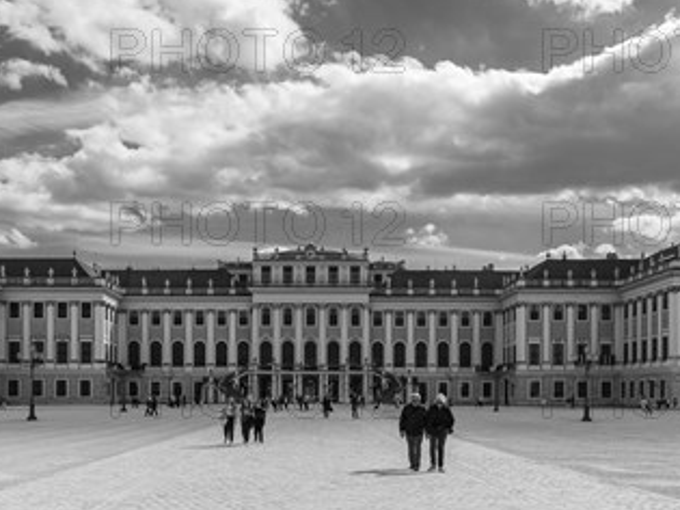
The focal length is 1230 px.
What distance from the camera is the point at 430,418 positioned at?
84.3 ft

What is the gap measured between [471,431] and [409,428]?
25563mm

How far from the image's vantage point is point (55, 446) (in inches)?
1417

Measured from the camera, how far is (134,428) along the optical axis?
5166cm

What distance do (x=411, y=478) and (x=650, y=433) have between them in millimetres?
27991

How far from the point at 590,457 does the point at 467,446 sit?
6.15 meters

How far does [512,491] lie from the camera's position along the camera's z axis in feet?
68.9

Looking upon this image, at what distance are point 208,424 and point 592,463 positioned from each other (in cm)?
3044

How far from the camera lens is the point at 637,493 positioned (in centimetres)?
2049

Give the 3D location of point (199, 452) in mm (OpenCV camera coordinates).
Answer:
(-3777, 5321, 32931)

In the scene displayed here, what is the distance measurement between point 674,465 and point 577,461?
2305mm

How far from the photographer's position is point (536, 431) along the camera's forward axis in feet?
167

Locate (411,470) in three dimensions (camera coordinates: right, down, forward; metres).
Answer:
(1.51, 4.55, 25.95)

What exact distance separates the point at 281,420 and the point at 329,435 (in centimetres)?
2047

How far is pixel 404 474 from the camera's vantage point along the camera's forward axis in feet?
81.8

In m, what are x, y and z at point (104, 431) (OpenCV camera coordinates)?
(-9.38, 7.02, 48.75)

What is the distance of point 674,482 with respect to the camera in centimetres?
2332

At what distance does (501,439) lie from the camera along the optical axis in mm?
42364
